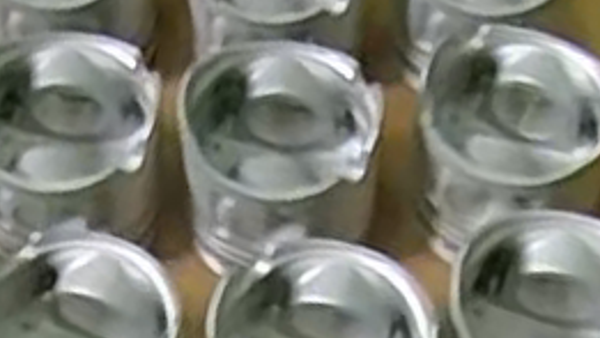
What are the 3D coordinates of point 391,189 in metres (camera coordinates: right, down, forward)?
(0.045, 0.010, 0.724)

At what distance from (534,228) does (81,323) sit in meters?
0.204

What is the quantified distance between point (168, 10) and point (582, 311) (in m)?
0.292

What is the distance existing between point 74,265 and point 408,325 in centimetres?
14.7

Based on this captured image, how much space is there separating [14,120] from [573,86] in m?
0.273

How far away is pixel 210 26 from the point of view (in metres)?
0.737

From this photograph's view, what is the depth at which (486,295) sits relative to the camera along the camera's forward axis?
0.662m

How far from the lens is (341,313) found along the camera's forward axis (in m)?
0.644

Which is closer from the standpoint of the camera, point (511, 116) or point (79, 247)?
point (79, 247)

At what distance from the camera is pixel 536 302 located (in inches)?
25.94

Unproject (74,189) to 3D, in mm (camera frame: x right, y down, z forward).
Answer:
(-100, 9, 652)

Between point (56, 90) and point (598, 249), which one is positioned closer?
point (598, 249)

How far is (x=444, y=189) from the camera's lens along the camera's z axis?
0.685m

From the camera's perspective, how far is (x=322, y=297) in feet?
2.083

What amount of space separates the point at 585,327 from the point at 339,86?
15.8cm

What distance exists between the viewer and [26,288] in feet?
2.138

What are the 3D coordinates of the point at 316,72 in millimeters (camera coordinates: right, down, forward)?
(8, -46, 690)

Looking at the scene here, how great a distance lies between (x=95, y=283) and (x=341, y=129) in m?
0.150

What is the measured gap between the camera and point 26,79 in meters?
0.696

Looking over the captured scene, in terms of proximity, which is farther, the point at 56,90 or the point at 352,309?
the point at 56,90

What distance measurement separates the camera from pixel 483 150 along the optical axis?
68.0 centimetres
